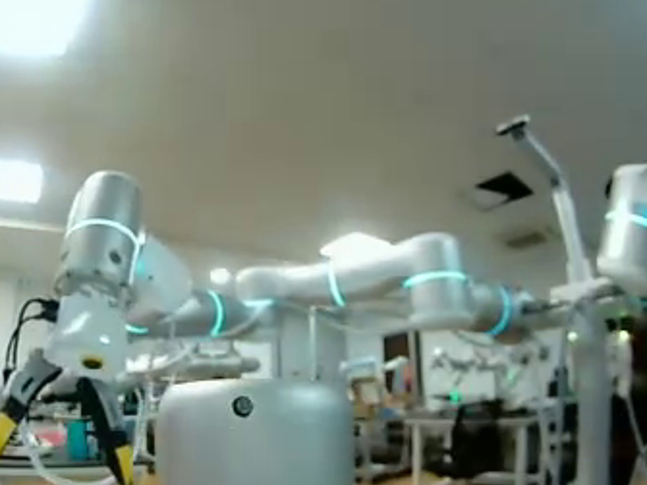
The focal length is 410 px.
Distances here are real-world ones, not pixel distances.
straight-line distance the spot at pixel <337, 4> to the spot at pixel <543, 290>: 4058 mm
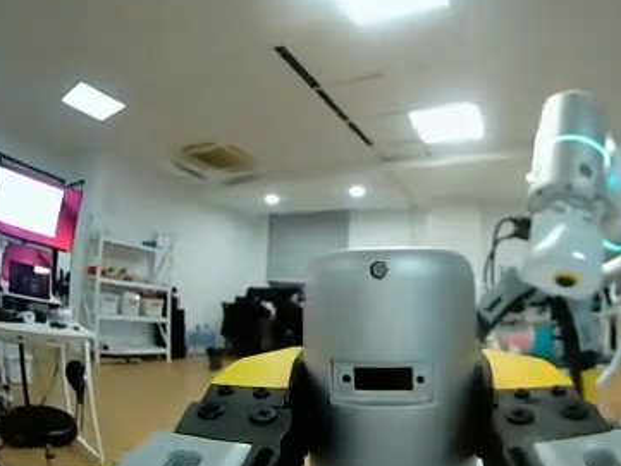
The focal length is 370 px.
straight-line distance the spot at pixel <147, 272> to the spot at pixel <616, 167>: 5137 mm
